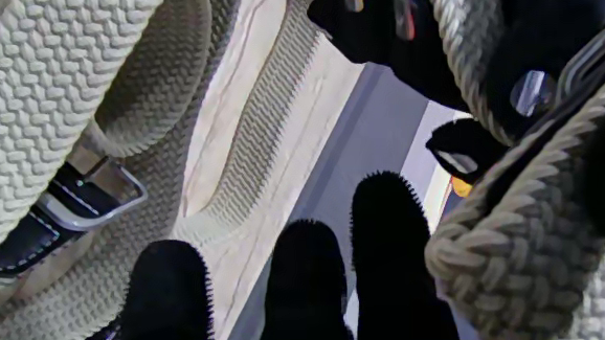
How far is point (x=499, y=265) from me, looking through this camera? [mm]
85 millimetres
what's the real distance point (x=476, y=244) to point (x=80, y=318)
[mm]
197 millimetres
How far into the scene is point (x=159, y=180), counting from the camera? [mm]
272 millimetres
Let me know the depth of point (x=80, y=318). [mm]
242 millimetres
